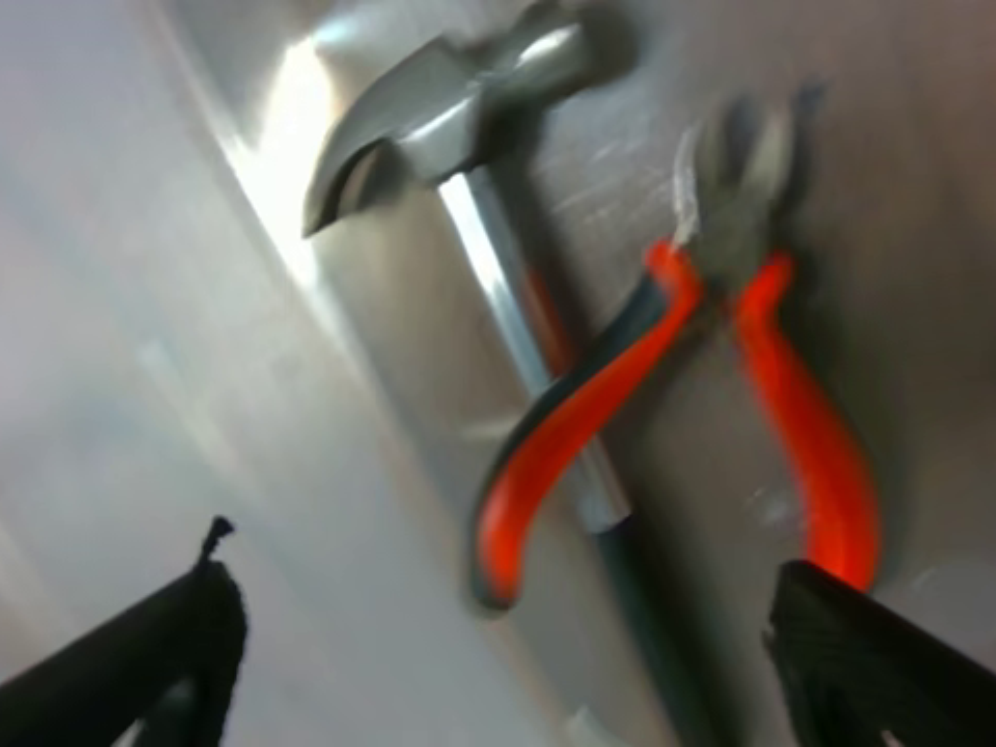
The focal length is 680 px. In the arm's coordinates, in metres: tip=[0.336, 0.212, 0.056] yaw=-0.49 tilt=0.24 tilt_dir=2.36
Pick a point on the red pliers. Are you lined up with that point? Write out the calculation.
Red pliers: pixel (712, 266)
Where the gripper would land: (555, 461)
Gap right in the image ~ 0.028 m
Gap up in the image ~ 0.039 m
Image right, in the arm's axes = (cos(yaw), sin(yaw)) = (cos(-0.49), sin(-0.49)) = (0.882, -0.471)
Image up, in the arm's axes = (-sin(yaw), cos(yaw)) = (0.471, 0.882)
Move = gap right * image right + gap up * image up = 0.028 * (0.882, -0.471) + 0.039 * (0.471, 0.882) = (0.043, 0.021) m
New position = tip + move = (0.336, 0.212) + (0.043, 0.021) = (0.379, 0.233) m
Length of the move = sqrt(0.043**2 + 0.021**2) = 0.048 m
Lined up (within 0.02 m)? 0.048 >= 0.02, so no
